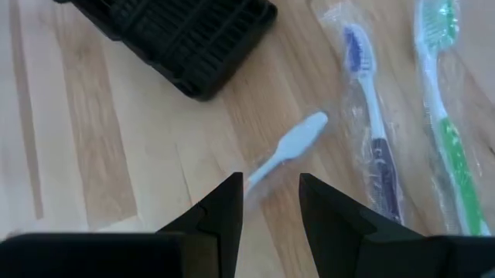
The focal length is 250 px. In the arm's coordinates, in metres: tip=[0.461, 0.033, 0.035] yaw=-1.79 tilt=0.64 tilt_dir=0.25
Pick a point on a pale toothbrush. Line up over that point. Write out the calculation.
Pale toothbrush: pixel (288, 145)
Going straight down, the gripper lands at: (288, 184)
Error right in the picture ≈ 0.002 m
Error up in the picture ≈ 0.021 m
Picture right, in the arm's axes = (cos(yaw), sin(yaw)) = (cos(-1.79), sin(-1.79)) = (-0.217, -0.976)
Picture up, in the arm's axes = (-sin(yaw), cos(yaw)) = (0.976, -0.217)
Move = error right · picture right + error up · picture up = 0.002 · (-0.217, -0.976) + 0.021 · (0.976, -0.217) = (0.020, -0.007) m
Goal = tip + move = (0.461, 0.033) + (0.020, -0.007) = (0.481, 0.026) m
Length of the move = √(0.020² + (-0.007)²) = 0.021 m
Lined up already (within 0.02 m)? 0.021 ≥ 0.02, so no
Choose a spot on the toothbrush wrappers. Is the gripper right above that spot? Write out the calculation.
Toothbrush wrappers: pixel (371, 116)
Going straight down, the gripper lands at: (288, 184)
Error right in the picture ≈ 0.047 m
Error up in the picture ≈ 0.036 m
Picture right, in the arm's axes = (cos(yaw), sin(yaw)) = (cos(-1.79), sin(-1.79)) = (-0.217, -0.976)
Picture up, in the arm's axes = (-sin(yaw), cos(yaw)) = (0.976, -0.217)
Move = error right · picture right + error up · picture up = 0.047 · (-0.217, -0.976) + 0.036 · (0.976, -0.217) = (0.025, -0.054) m
Goal = tip + move = (0.461, 0.033) + (0.025, -0.054) = (0.486, -0.021) m
Length of the move = √(0.025² + (-0.054)²) = 0.060 m
Lined up (within 0.02 m)? 0.060 ≥ 0.02, so no
